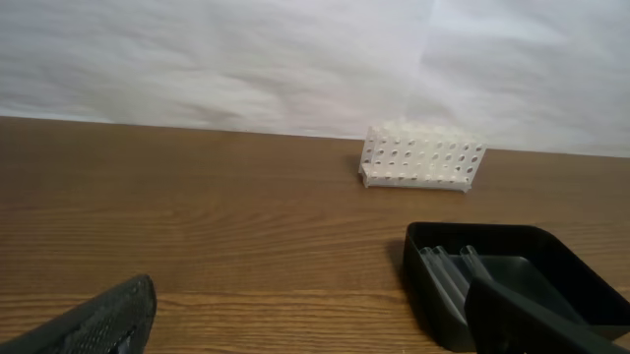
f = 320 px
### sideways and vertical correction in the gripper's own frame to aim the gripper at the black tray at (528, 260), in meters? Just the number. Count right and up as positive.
[0.258, -0.184]

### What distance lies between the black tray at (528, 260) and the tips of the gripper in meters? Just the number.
0.394

